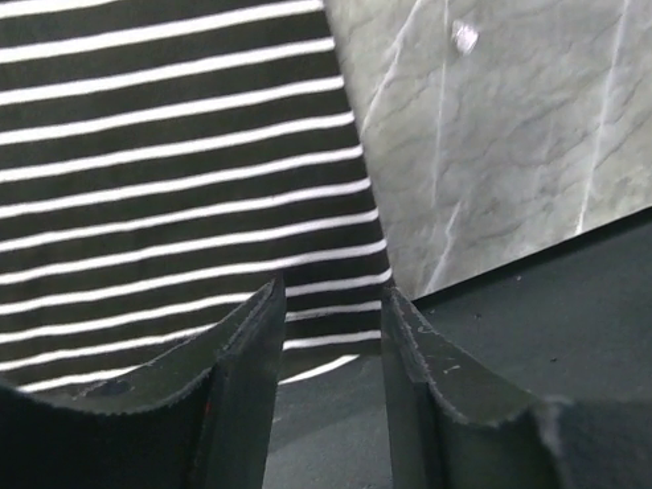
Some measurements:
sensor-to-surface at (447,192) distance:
15.7 cm
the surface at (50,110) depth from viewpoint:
13.9 cm
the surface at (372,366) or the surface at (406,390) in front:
the surface at (406,390)
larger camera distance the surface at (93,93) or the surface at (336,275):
the surface at (336,275)
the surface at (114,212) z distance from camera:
15.1 cm
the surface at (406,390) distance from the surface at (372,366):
9.7 cm
